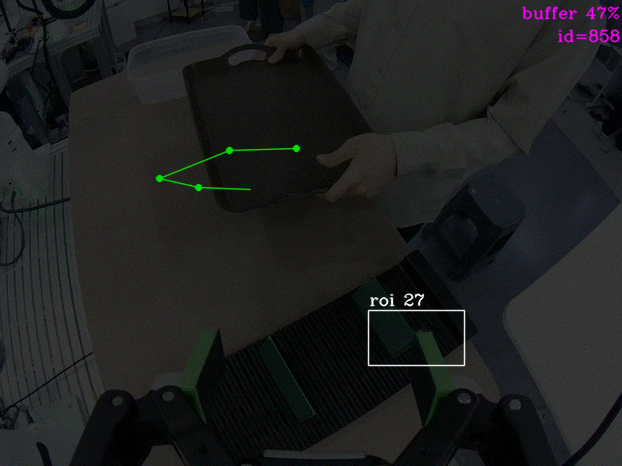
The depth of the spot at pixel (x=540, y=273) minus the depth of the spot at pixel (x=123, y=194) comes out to one hundred three centimetres.
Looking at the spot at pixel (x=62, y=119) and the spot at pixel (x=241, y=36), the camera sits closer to the spot at pixel (x=241, y=36).
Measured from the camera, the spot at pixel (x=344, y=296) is fifty-six centimetres away.
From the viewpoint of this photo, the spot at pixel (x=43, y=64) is one hundred thirty-three centimetres away.
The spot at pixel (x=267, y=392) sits forty-eight centimetres from the camera.
